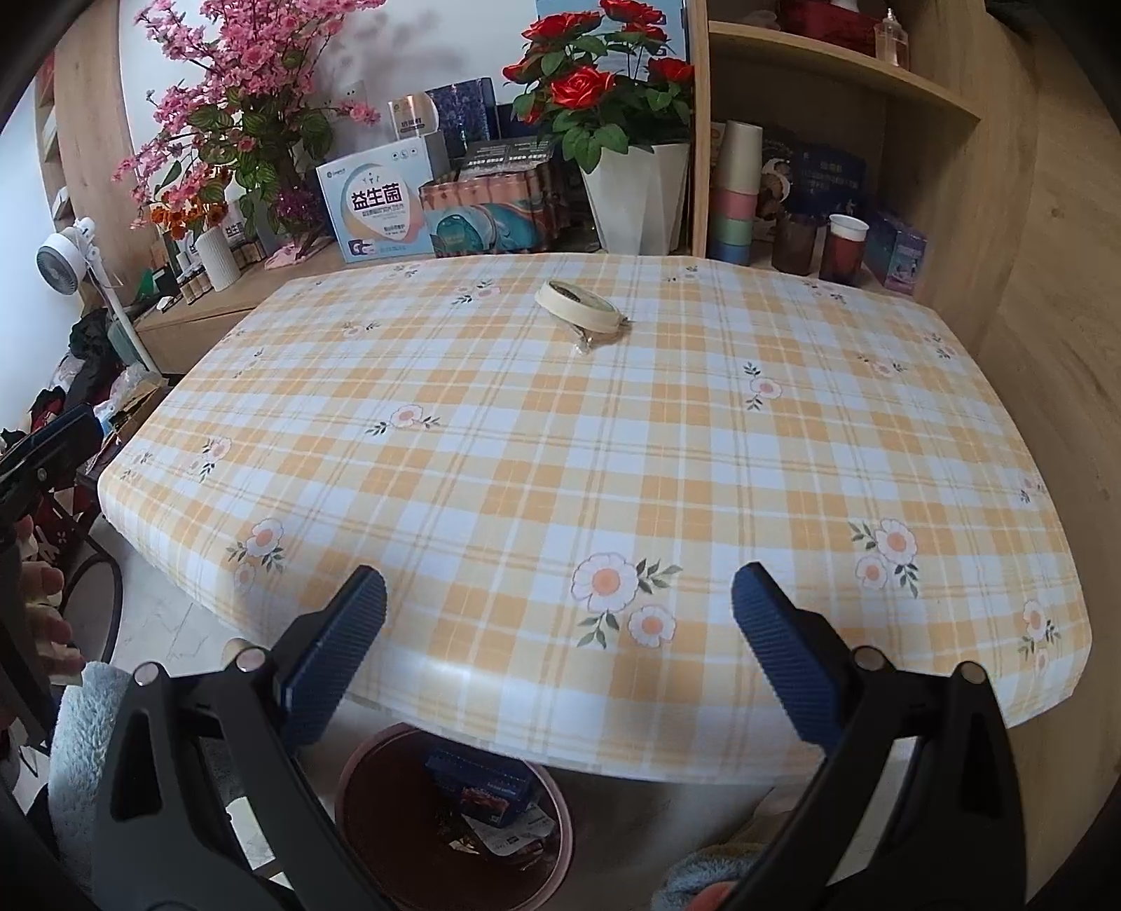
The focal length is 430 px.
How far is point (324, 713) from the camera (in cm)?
6.8
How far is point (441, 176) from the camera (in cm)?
64.1
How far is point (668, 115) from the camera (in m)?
0.44
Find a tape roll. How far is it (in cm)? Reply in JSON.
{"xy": [574, 305], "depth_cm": 37.9}
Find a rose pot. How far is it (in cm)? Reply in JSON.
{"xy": [636, 191], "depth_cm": 52.0}
